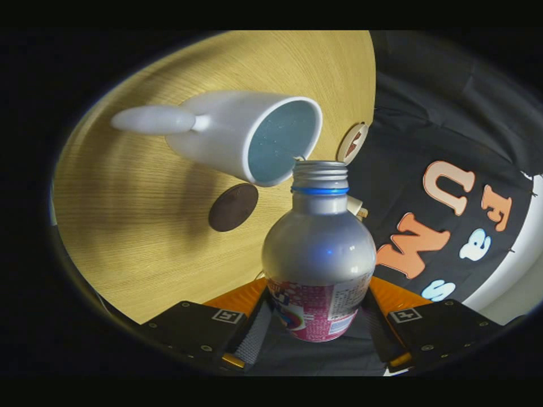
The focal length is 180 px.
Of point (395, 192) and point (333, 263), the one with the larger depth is point (395, 192).
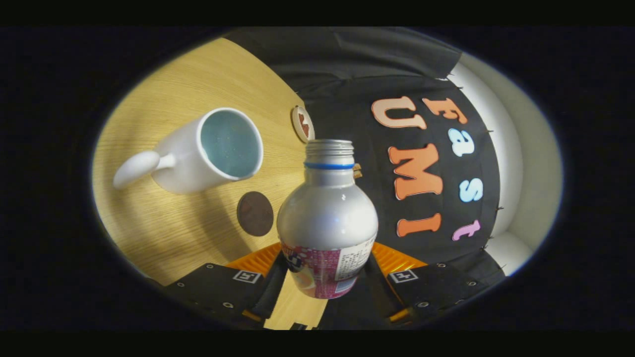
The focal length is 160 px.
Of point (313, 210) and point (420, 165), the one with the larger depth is point (420, 165).
